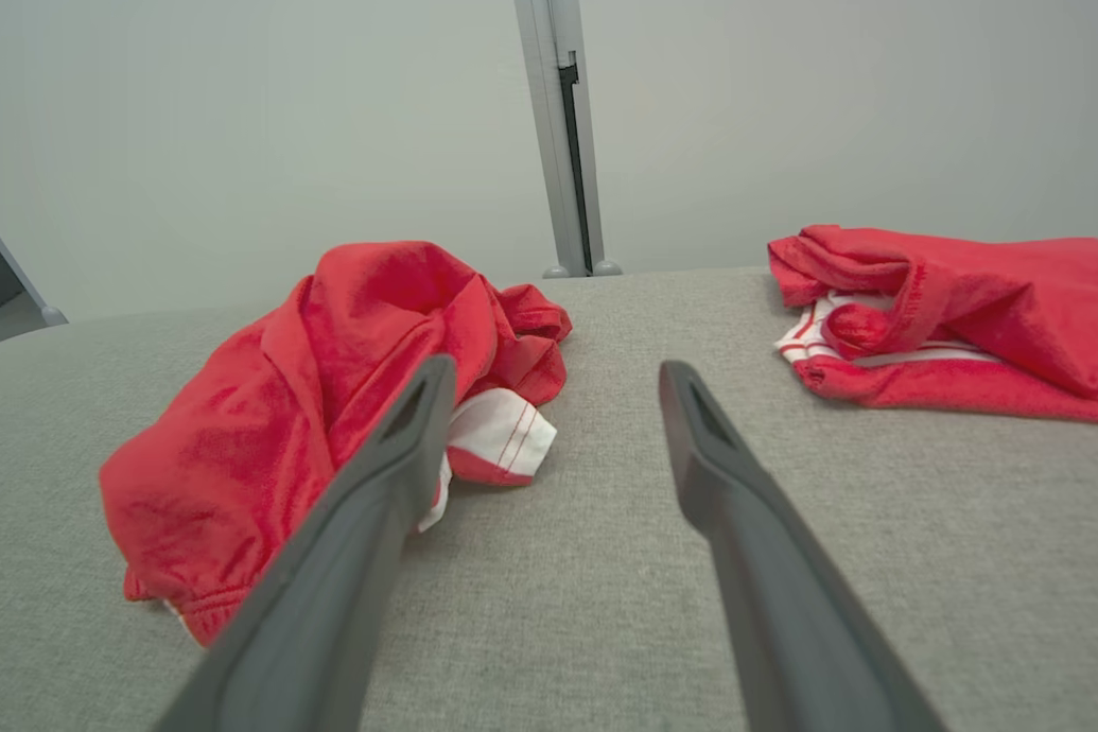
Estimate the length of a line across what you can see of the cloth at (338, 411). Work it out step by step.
True span: about 20.2 cm
Edge pixels: (109, 528), (552, 303)
Span in pixels = sqrt((552 - 109)^2 + (528 - 303)^2) = 497 px
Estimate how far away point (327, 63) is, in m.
0.605
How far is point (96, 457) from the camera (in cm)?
28.5
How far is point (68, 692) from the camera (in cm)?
17.5
